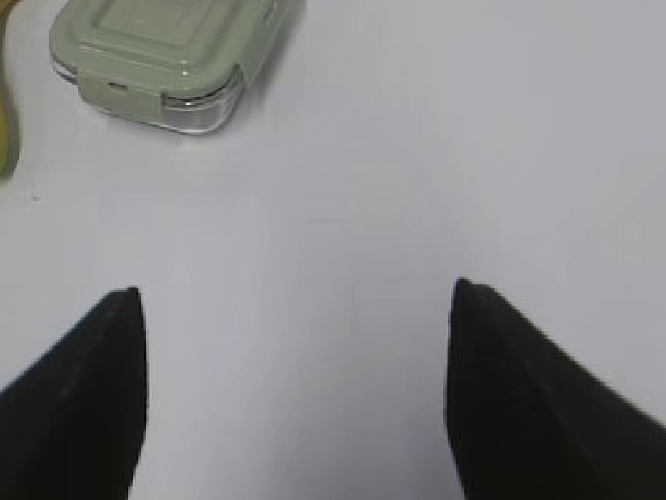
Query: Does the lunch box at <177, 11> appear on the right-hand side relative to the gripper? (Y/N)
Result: N
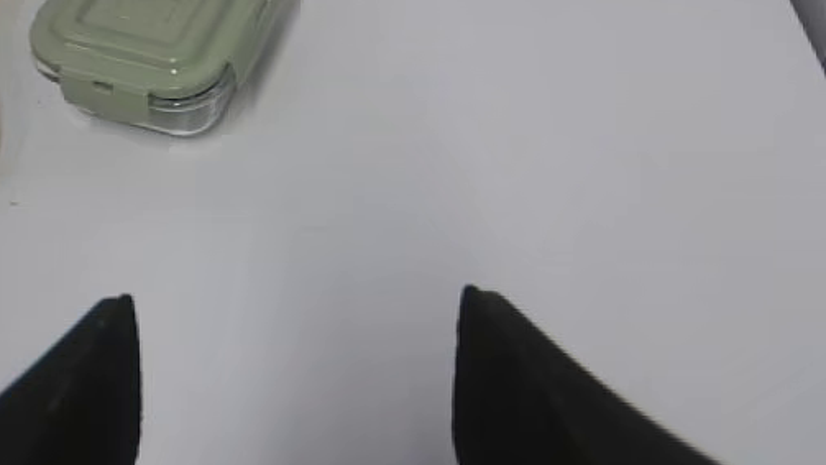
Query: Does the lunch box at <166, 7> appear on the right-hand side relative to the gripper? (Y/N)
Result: N
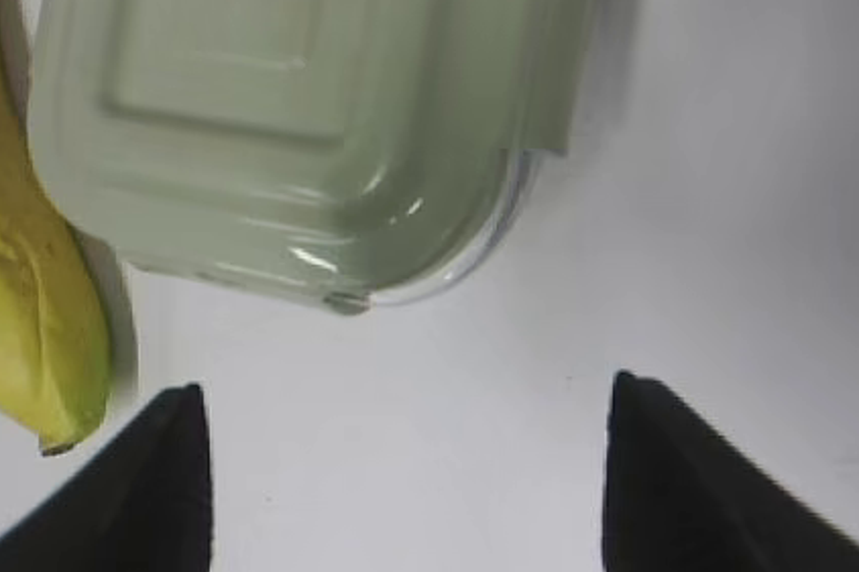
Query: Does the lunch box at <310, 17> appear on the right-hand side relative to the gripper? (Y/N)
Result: N
